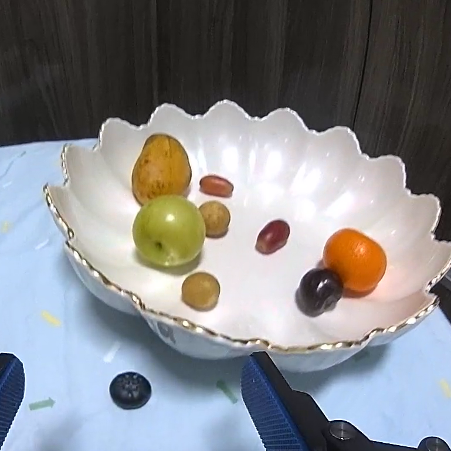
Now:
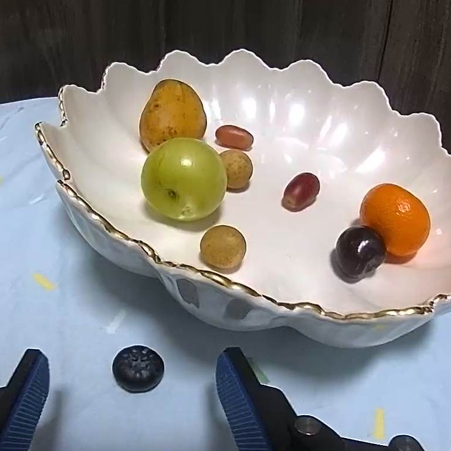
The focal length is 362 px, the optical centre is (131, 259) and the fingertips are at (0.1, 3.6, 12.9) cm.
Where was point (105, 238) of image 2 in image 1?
[101, 287]
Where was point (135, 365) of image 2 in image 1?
[128, 387]
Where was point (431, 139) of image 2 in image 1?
[395, 182]
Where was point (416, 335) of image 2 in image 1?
[371, 359]
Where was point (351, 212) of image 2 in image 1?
[316, 253]
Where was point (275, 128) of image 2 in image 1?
[254, 176]
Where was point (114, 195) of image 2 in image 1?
[110, 244]
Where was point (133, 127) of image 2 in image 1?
[126, 179]
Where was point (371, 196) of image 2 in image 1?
[332, 241]
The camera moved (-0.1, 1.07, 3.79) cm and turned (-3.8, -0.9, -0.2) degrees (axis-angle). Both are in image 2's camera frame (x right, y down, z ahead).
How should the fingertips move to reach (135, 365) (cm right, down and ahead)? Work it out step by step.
Same point in image 1: (128, 387)
Lens distortion: small
With the camera's turn undone = (128, 387) rotated by (3.8, 0.9, 0.2) degrees = (133, 361)
Parallax in y = 361 - 365 = -4 px, too small to triangulate
Depth by eye ~ 14.6 cm
Right of the camera = (x - centre x) * depth / focal length = (135 - 131) * 14.6 / 362 = 0.2 cm
Down from the camera = (y - centre y) * depth / focal length = (365 - 259) * 14.6 / 362 = 4.3 cm
From the fingertips = (right, down, depth) - fingertips = (0.2, 4.3, 14.6) - (0.1, 3.6, 12.9) = (0.1, 0.7, 1.7) cm
If I closed now, would that point be between the fingertips? maybe
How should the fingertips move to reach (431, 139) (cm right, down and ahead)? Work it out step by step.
Same point in image 1: (395, 182)
Lens distortion: too large to triangulate
Depth by eye ~ 18.8 cm
Right of the camera ~ 22.2 cm
Down from the camera ~ -8.8 cm
From the fingertips = (right, down, depth) - fingertips = (22.2, -8.8, 18.8) - (0.1, 3.6, 12.9) = (22.1, -12.4, 5.9) cm
If I closed now, would that point be between the fingertips? no
